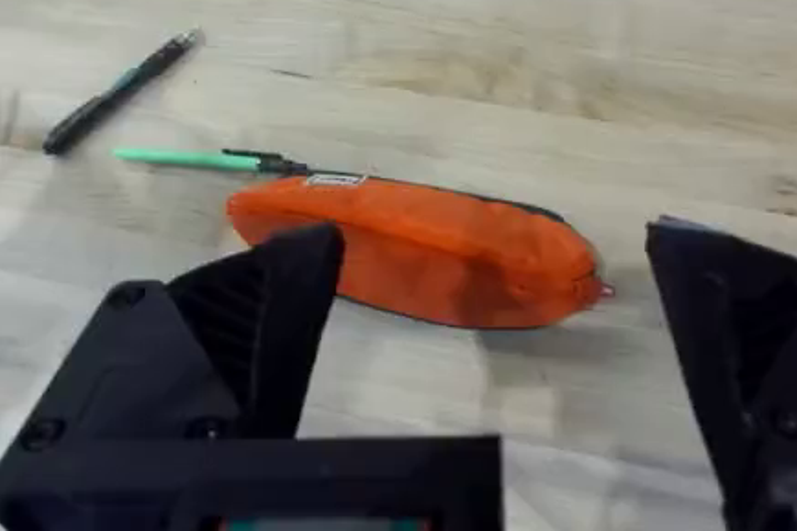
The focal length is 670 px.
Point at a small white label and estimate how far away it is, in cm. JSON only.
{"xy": [318, 180], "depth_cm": 42.4}
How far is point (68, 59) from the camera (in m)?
0.520
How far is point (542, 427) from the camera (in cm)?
44.6
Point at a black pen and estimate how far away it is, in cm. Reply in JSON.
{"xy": [76, 125], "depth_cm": 50.4}
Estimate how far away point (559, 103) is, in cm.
48.1
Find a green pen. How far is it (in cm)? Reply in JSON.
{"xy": [232, 160], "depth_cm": 48.7}
